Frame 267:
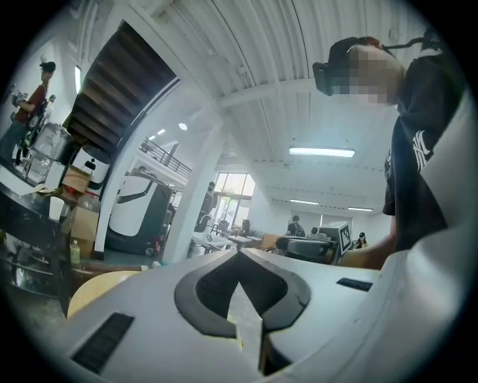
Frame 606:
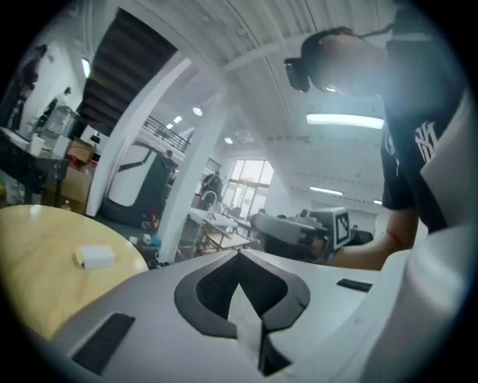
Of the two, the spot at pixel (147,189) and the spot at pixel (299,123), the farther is the spot at pixel (299,123).
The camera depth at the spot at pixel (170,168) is 4.4 feet.
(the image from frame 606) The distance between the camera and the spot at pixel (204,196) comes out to 5.4 feet.
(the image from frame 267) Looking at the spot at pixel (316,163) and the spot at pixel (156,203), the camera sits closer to the spot at pixel (156,203).
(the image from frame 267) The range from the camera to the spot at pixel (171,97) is 3.3 feet.
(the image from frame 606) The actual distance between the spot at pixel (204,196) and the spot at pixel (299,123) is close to 7.0 feet.
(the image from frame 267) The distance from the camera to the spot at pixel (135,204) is 3.5 feet.
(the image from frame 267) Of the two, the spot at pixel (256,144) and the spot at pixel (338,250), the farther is the spot at pixel (256,144).
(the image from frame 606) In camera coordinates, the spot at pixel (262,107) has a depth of 5.8 feet.
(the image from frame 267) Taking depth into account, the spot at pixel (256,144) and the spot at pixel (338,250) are 8.3 feet apart.
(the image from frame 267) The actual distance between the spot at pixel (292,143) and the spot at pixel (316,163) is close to 2.9 feet.
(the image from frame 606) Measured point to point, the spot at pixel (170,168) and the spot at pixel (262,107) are 6.2 feet apart.
